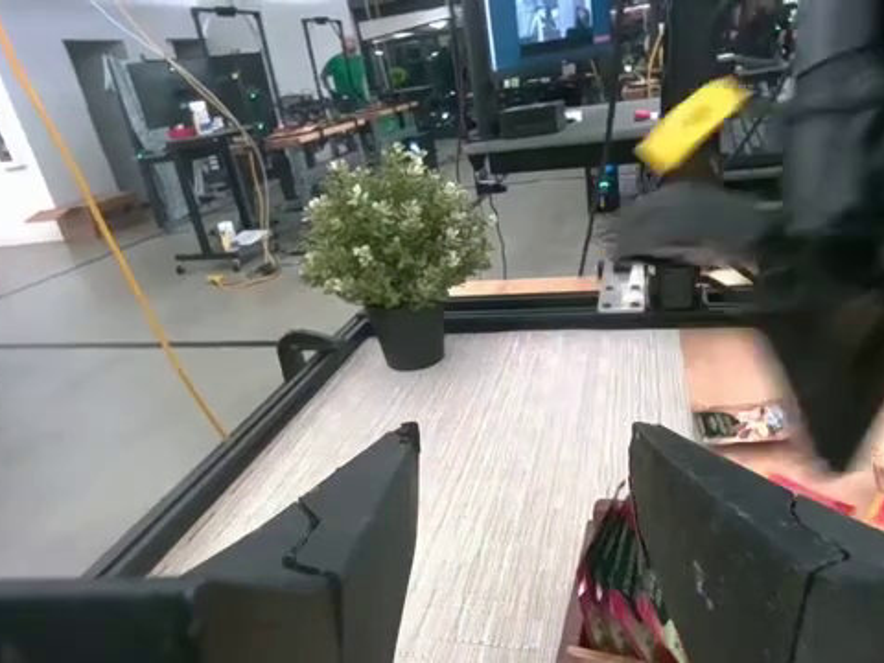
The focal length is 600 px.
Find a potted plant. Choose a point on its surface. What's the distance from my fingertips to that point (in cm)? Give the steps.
Where the fingertips would meet: pixel (518, 441), depth: about 11.0 cm
Potted plant: pixel (395, 238), depth: about 53.1 cm
Ahead = object depth - fingertip depth = 53.1 - 11.0 = 42.1 cm
Right of the fingertips: about -7.1 cm
Down from the fingertips: about -10.7 cm
Total distance = sqrt(ahead^2 + right^2 + down^2) = sqrt(42.1^2 + (-7.1)^2 + (-10.7)^2) = 44.0 cm
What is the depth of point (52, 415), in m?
2.631
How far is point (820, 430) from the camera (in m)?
0.228
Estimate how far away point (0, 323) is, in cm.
402.9
